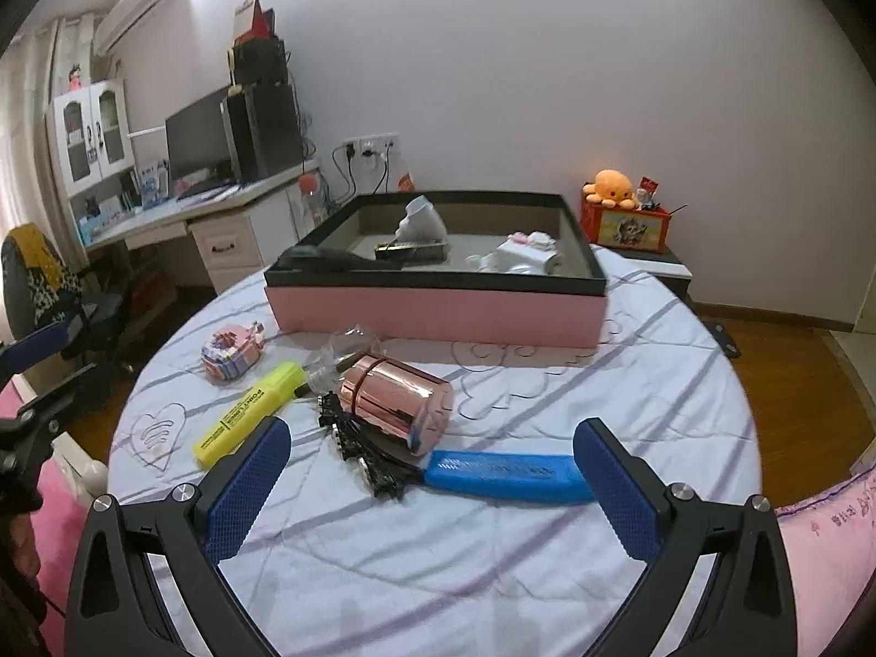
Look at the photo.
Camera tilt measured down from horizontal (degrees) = 37
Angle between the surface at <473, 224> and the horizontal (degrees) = 67
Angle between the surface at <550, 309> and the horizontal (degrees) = 88
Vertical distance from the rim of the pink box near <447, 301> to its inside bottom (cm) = 5.1
